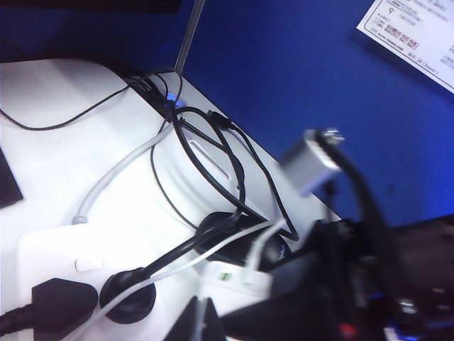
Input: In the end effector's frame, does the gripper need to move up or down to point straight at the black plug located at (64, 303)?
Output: Down.
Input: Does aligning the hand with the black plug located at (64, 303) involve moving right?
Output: No.
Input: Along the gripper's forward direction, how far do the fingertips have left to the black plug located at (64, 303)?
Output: 67 mm.
